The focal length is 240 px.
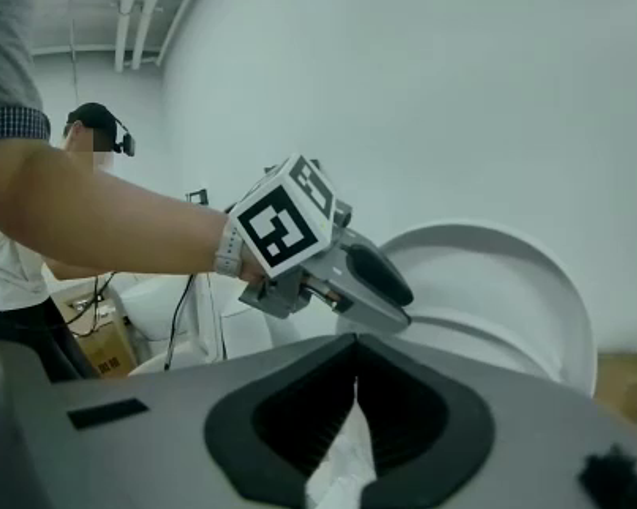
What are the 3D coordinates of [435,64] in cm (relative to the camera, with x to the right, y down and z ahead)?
(23.4, -39.6, 36.0)

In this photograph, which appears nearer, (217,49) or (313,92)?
(313,92)

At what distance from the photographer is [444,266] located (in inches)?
10.99

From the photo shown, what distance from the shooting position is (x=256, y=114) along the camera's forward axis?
2.861 feet

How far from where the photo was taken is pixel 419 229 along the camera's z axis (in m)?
0.269

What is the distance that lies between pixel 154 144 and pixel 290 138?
2190 mm

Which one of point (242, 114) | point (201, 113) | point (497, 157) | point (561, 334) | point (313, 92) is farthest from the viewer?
point (201, 113)

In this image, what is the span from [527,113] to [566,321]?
1.200ft

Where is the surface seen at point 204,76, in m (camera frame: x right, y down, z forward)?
(-0.735, -1.024, 1.164)

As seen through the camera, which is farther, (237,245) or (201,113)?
(201,113)

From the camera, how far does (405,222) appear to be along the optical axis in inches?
22.02

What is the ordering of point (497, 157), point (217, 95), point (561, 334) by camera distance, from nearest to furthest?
point (561, 334) → point (497, 157) → point (217, 95)

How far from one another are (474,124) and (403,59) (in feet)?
0.751

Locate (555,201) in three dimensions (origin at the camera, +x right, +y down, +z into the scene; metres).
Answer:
(0.429, -0.081, 0.298)

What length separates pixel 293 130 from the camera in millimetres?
747

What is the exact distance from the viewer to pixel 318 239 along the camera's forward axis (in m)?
0.180

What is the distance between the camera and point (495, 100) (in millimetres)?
310

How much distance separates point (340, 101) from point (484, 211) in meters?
0.472

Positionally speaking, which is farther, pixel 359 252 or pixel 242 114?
pixel 242 114

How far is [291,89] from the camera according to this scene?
689 mm

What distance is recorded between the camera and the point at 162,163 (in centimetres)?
219.1

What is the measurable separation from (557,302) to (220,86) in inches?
58.64

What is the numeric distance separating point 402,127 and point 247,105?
753mm
